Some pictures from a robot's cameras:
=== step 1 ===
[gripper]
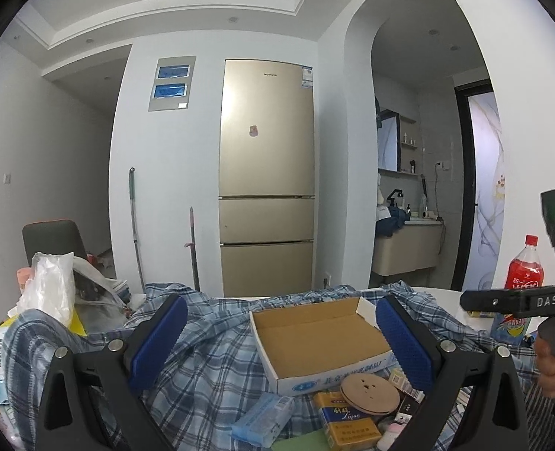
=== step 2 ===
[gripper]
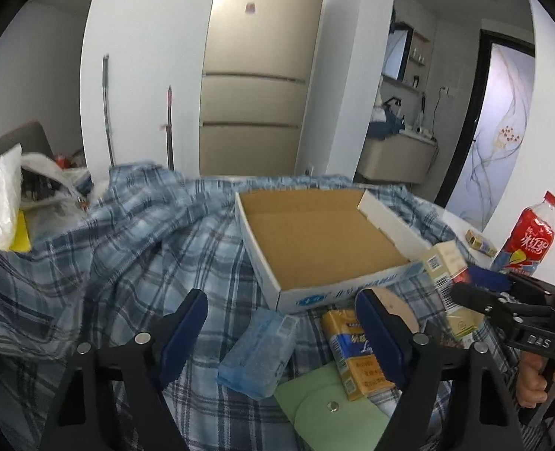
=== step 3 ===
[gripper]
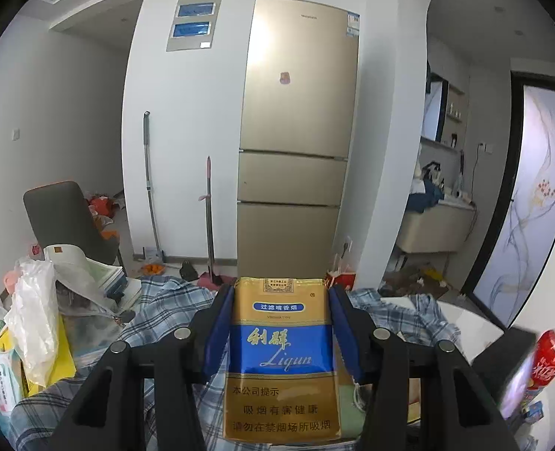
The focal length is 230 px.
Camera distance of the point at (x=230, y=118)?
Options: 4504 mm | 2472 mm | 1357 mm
1357 mm
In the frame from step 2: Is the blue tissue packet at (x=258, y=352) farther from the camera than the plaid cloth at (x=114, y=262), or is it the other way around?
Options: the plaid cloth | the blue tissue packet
the plaid cloth
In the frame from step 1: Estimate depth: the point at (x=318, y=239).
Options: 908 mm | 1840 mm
1840 mm
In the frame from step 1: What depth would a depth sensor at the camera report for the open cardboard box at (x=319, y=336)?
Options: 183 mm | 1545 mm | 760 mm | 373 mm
373 mm
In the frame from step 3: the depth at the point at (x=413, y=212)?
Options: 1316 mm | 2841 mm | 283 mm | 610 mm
1316 mm
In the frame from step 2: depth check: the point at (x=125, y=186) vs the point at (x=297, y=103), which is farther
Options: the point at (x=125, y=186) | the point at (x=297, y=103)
the point at (x=297, y=103)
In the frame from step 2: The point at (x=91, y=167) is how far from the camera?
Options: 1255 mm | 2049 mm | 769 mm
1255 mm
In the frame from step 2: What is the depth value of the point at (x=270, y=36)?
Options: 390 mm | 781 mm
781 mm
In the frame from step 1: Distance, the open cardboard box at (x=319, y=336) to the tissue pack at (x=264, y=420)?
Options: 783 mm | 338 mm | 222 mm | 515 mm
222 mm
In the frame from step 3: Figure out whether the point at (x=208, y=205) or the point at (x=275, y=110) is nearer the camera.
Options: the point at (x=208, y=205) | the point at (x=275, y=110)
the point at (x=275, y=110)
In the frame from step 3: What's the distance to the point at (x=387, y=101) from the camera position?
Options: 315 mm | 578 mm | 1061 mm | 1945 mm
1061 mm
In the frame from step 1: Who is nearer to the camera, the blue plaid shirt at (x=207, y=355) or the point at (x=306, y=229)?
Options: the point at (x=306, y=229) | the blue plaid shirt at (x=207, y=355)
the blue plaid shirt at (x=207, y=355)
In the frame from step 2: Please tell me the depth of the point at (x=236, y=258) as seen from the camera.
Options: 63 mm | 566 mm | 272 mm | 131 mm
272 mm
